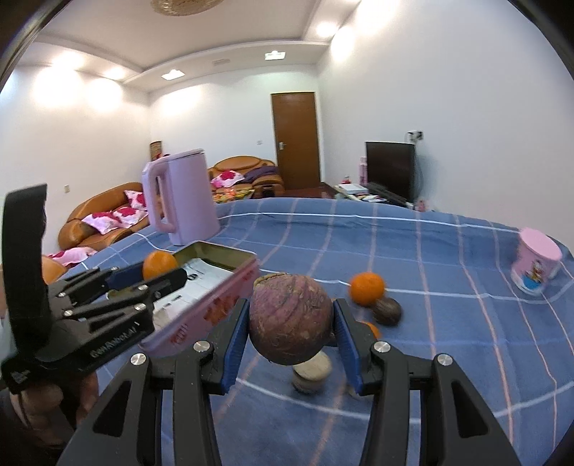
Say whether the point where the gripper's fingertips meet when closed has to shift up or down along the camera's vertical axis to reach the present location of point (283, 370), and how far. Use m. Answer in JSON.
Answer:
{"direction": "down", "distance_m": 0.082}

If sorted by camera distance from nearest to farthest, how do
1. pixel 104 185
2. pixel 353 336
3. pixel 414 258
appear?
pixel 353 336 → pixel 414 258 → pixel 104 185

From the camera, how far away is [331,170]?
3.833 meters

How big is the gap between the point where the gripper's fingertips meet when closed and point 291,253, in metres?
0.273

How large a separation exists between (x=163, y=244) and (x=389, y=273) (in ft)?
1.665

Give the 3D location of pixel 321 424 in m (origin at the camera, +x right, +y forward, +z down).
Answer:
(0.026, 0.133, 0.143)

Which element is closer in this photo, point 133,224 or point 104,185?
point 133,224

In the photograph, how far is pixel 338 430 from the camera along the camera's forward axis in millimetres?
126

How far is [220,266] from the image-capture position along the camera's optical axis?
0.373 metres

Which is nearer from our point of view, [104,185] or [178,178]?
[178,178]

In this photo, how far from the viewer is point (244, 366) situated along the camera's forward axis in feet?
0.632

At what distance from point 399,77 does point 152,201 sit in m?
2.013

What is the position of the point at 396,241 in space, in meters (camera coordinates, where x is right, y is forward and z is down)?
(0.200, 0.377, -0.009)

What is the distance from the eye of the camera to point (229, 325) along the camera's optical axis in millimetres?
88

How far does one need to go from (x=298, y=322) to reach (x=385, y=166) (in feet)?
6.361

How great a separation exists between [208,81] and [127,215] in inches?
126.79

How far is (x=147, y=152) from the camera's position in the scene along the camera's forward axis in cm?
346.1

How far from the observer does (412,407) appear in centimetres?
12.9

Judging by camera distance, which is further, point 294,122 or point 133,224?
point 294,122

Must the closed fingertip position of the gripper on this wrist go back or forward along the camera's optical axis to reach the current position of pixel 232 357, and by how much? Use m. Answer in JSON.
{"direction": "back", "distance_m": 0.056}

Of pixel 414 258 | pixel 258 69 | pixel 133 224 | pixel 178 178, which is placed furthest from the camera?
pixel 258 69

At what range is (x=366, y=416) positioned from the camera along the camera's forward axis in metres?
0.132

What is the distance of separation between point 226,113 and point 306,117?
1.578m

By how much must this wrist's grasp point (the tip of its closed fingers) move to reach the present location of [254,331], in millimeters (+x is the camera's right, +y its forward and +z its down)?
(-17, -33, 3)

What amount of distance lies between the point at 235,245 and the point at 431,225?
0.396m

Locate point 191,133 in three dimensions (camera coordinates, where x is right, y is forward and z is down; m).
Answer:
(-1.970, 3.675, -2.276)

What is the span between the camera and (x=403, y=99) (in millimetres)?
1355
